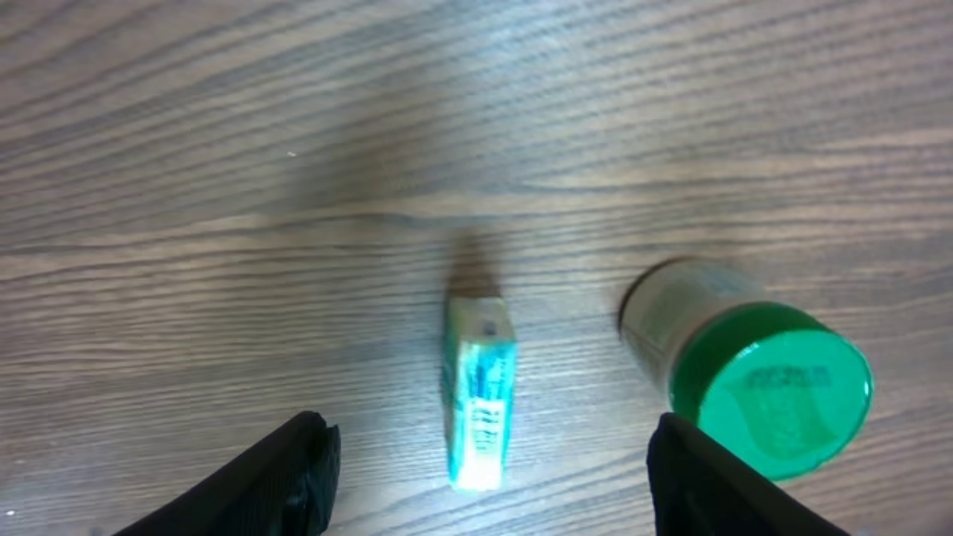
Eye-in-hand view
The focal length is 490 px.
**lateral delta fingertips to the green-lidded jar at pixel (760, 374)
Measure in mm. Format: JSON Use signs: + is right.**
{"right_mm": 101}

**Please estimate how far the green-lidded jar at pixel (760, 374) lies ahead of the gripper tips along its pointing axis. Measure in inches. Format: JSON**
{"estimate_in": 2.6}

